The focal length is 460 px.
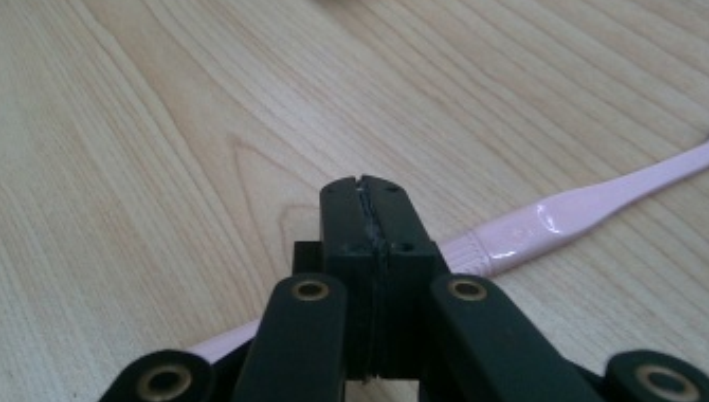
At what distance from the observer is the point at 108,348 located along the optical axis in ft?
0.391

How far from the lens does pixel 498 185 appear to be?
0.133 meters

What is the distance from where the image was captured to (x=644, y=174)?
0.432 ft

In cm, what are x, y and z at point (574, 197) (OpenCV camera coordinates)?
(6.0, -0.1, 13.0)

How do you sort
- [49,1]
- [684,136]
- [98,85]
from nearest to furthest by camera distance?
[684,136] → [98,85] → [49,1]

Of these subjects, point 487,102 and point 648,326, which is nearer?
point 648,326

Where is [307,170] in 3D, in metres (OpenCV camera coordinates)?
(-0.014, -0.009, 0.138)

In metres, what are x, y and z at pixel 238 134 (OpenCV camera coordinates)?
(-0.038, -0.022, 0.145)

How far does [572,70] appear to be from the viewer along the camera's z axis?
14.8 centimetres

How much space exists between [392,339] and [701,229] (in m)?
0.097

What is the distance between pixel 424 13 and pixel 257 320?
11.7 cm

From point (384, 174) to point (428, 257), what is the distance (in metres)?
0.062

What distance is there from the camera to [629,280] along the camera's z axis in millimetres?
121

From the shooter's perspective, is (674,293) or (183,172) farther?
(183,172)

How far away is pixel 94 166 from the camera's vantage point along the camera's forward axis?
143 mm

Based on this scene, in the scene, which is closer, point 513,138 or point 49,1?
point 513,138

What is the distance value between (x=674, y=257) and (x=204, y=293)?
0.401 feet

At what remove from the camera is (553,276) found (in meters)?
0.122

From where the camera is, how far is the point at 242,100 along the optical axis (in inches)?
5.94

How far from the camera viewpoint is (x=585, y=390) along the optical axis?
5.3 centimetres

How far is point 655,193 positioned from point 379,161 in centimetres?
7.4

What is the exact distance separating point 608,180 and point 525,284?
1.53 inches

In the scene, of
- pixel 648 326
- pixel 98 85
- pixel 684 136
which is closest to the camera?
pixel 648 326
